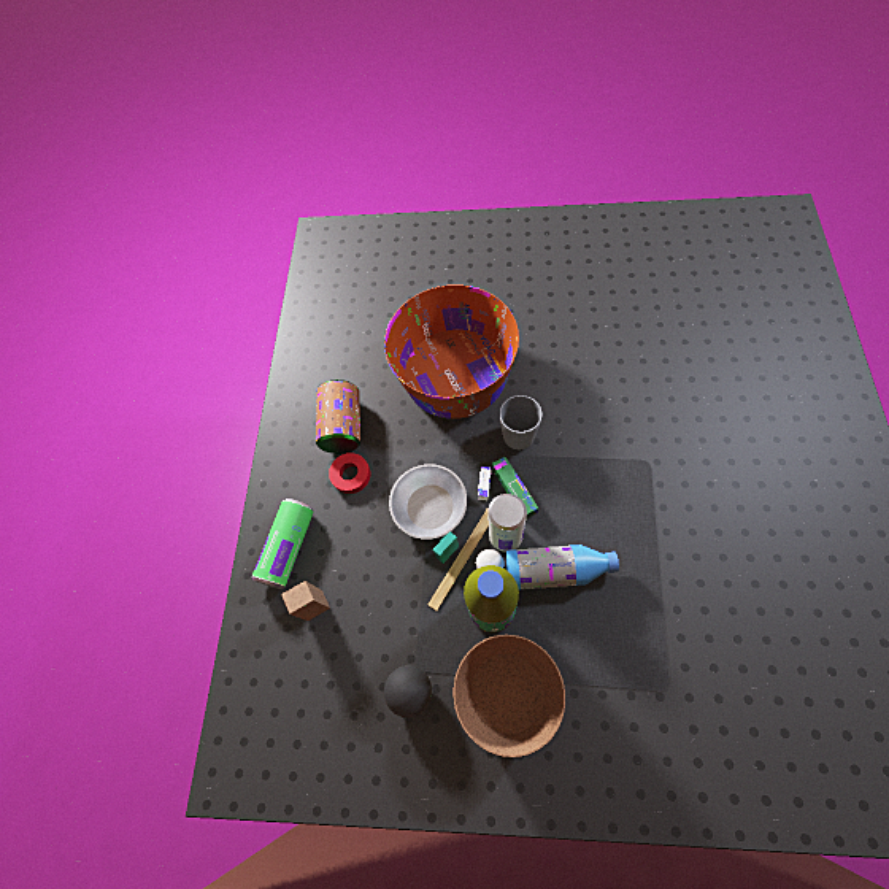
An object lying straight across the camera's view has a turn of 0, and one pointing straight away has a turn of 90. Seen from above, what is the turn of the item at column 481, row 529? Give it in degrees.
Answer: roughly 58°
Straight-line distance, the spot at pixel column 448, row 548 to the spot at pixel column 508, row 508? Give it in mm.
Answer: roughly 129 mm
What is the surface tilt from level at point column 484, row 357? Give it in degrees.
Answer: roughly 0°
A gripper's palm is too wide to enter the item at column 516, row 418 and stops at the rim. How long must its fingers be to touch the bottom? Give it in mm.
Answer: roughly 79 mm
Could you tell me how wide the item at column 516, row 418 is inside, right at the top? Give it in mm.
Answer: roughly 63 mm
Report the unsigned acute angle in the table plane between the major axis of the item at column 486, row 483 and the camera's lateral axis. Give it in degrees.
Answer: roughly 82°
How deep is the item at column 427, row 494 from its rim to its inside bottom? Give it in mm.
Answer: roughly 32 mm
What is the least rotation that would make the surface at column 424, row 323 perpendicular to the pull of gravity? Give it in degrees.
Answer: roughly 81°
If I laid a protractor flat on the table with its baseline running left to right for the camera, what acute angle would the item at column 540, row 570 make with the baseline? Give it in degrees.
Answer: roughly 3°
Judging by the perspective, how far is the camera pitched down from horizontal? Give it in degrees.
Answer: roughly 65°
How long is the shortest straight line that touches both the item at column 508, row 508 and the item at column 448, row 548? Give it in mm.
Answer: roughly 50 mm
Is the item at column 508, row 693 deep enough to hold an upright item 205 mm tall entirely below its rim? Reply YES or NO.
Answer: NO
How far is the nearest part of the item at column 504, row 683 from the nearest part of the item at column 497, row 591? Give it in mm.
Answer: roughly 13 mm
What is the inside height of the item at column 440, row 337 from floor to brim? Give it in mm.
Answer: roughly 105 mm
